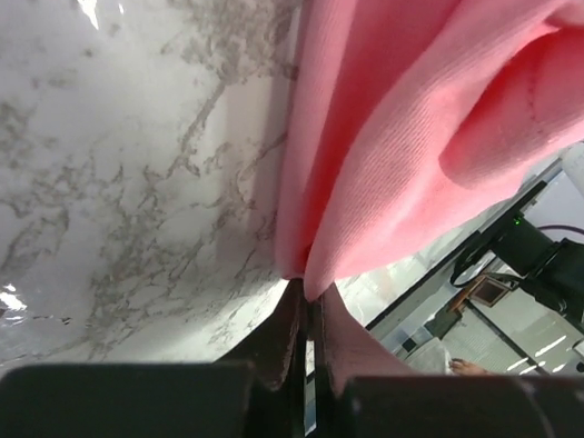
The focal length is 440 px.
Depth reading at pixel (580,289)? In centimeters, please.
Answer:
Approximately 49 centimetres
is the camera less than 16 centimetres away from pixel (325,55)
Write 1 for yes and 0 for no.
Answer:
1
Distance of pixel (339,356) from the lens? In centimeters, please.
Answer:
Approximately 8 centimetres
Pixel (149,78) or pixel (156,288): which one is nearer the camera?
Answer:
Pixel (149,78)
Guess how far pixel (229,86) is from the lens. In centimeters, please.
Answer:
Approximately 7 centimetres
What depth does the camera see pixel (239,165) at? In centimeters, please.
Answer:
Approximately 9 centimetres
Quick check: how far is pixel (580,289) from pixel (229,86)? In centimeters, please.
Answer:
Approximately 55 centimetres
